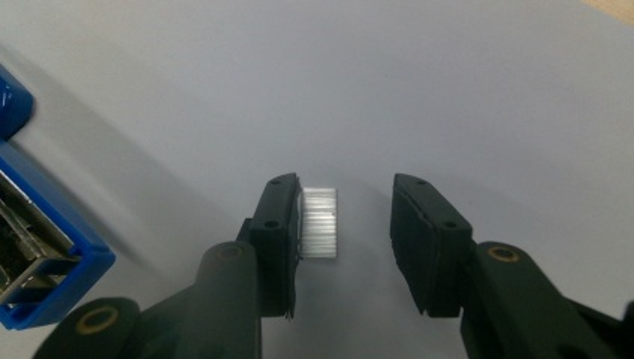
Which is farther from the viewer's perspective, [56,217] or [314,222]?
[314,222]

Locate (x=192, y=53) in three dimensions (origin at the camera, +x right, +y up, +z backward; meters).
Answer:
(-0.053, 0.054, -0.138)

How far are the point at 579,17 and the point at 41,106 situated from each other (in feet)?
0.76

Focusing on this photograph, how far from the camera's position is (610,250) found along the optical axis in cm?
11.2

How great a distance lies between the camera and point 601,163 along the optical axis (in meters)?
0.12

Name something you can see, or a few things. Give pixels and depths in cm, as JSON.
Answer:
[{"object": "small staple strip", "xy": [319, 223], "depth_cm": 10.8}]

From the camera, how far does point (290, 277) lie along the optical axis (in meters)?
0.08

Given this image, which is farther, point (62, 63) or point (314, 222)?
point (62, 63)

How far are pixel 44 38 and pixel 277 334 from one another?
0.16 m

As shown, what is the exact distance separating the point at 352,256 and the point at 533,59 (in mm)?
111

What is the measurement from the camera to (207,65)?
13.6 cm

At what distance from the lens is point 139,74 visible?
0.14m

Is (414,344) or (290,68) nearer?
(414,344)

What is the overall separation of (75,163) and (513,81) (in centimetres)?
17.7

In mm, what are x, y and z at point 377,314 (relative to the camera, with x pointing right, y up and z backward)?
(21, -46, -109)

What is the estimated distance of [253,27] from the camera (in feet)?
0.46

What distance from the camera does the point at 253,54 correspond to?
13.7cm

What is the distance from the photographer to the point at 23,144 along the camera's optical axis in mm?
128
